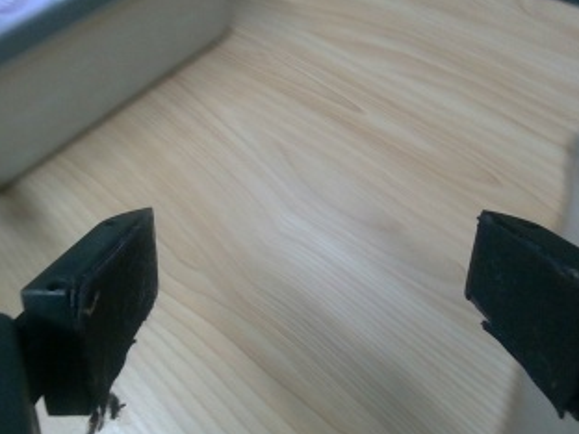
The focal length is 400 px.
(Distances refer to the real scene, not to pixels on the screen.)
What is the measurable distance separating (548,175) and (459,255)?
0.078 meters

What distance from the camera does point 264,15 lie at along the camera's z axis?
350 mm

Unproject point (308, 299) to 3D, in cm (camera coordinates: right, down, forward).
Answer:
(1.0, 4.3, 20.9)

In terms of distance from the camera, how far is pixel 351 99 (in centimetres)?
28.5

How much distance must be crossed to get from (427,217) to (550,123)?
0.109m

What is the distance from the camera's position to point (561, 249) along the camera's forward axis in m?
0.076

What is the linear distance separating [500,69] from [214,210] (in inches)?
8.78

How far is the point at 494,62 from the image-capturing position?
0.962 ft

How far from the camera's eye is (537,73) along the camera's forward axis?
0.932 ft

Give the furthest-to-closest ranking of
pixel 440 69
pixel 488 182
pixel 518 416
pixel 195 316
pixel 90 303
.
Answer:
pixel 440 69, pixel 488 182, pixel 195 316, pixel 518 416, pixel 90 303

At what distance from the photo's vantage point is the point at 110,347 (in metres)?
0.071

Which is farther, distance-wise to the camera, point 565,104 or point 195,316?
point 565,104

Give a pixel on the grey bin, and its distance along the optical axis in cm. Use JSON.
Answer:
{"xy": [67, 76], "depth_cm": 25.1}

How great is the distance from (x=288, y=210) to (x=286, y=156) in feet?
0.137

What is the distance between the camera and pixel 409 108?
0.905ft

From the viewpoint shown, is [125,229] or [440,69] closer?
[125,229]

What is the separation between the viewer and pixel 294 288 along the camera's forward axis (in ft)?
0.699

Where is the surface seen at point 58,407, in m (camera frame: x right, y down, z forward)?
(-0.039, 0.032, 0.065)
